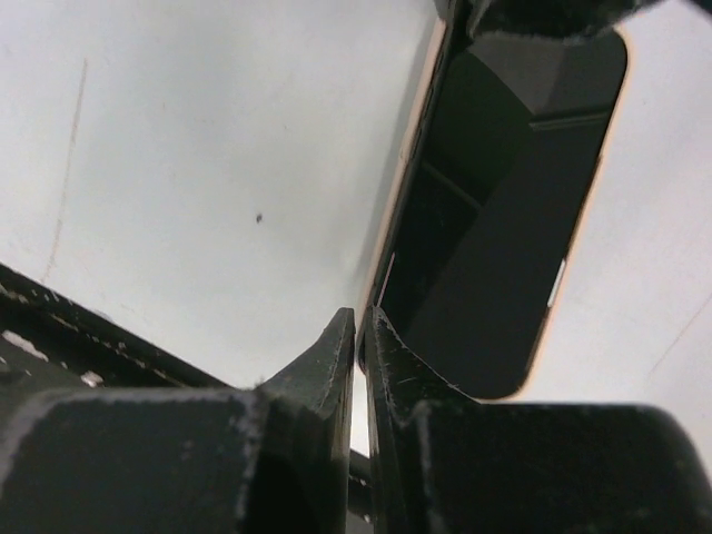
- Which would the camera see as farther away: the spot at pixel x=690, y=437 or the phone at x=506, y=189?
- The spot at pixel x=690, y=437.
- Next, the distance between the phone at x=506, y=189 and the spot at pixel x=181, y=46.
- 4.9 inches.
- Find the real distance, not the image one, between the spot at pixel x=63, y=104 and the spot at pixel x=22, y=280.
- 2.5 inches.
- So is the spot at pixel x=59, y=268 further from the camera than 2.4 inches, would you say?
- Yes.
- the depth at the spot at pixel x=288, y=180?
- 6.3 inches.
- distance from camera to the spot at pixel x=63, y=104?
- 5.6 inches.
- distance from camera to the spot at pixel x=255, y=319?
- 6.6 inches.
